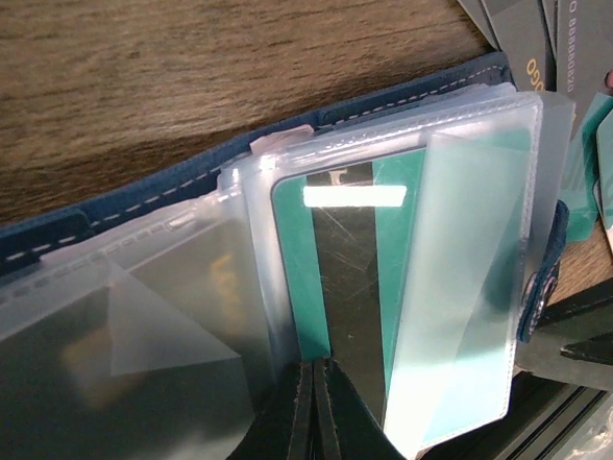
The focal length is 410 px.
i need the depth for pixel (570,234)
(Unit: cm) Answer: 16 cm
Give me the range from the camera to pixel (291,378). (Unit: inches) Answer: 3 in
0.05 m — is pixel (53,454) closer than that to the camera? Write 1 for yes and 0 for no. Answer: 0
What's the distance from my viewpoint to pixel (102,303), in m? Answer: 0.06 m
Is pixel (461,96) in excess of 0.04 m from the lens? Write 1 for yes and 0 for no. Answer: 1
